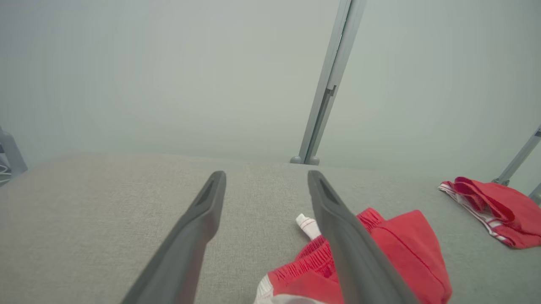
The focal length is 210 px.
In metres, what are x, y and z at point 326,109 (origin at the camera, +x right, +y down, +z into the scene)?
(0.190, -0.178, 0.701)

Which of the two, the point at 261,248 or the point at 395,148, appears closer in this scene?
the point at 261,248

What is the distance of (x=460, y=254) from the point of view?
283 mm

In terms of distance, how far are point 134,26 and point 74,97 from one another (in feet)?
0.911

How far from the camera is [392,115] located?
73.8cm

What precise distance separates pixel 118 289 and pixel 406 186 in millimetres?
513

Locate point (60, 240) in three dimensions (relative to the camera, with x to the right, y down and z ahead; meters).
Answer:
(-0.229, 0.085, 0.215)

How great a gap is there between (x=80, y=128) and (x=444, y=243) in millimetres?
936

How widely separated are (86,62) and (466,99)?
4.043ft

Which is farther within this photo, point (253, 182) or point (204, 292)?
point (253, 182)

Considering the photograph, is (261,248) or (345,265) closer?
(345,265)

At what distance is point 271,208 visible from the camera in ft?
1.009

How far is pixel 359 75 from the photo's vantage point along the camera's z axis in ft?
2.140

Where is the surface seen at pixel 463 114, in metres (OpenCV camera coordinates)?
(0.740, -0.183, 0.766)

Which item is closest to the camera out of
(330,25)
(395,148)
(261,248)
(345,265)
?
(345,265)

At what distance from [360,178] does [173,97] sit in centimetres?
55.8

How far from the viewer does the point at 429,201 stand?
0.400 m

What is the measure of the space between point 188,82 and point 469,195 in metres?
0.722

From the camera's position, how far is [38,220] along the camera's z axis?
232mm

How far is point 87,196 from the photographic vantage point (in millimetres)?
275

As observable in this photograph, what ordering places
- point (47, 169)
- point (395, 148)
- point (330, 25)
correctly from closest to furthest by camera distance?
point (47, 169) < point (330, 25) < point (395, 148)

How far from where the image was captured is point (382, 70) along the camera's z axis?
0.651 metres

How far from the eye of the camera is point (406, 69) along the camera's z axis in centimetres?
65.6
